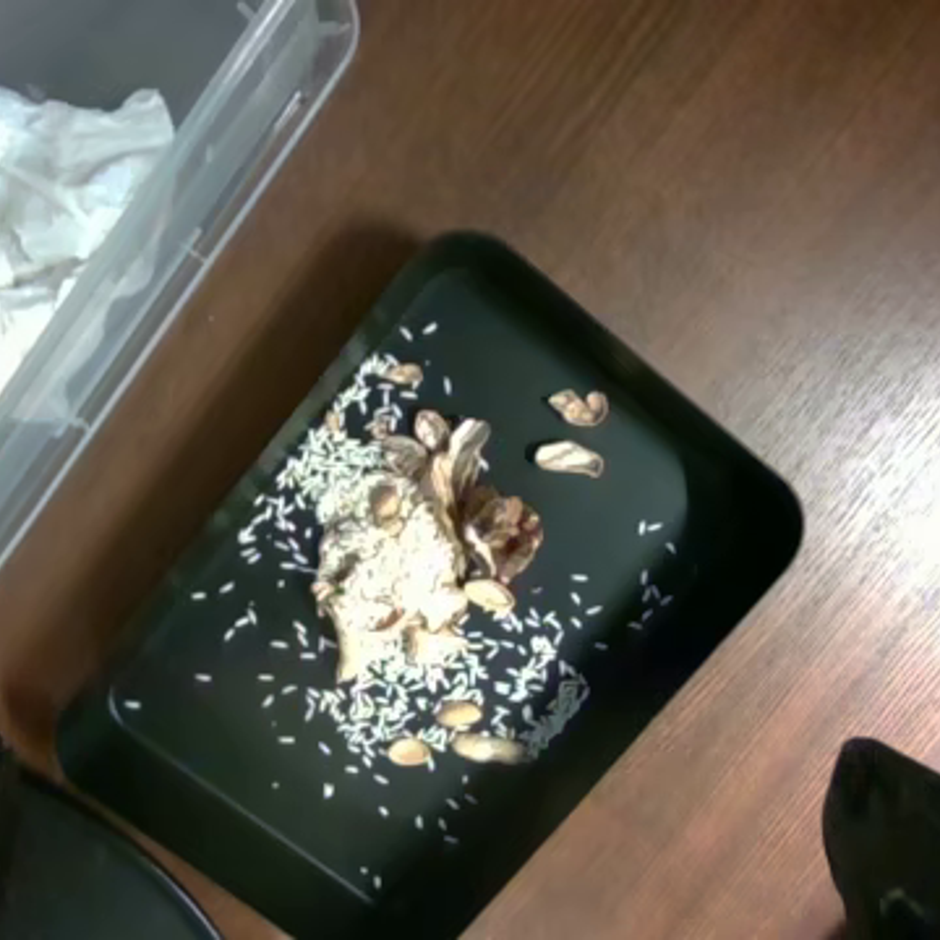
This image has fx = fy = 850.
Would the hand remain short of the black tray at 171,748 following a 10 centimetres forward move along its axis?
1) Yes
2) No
1) Yes
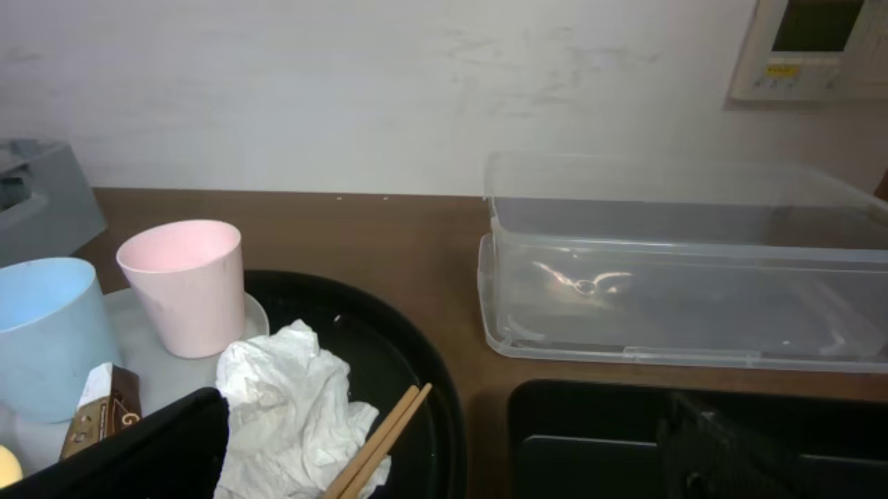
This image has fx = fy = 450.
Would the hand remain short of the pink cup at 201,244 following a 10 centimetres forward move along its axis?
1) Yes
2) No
1) Yes
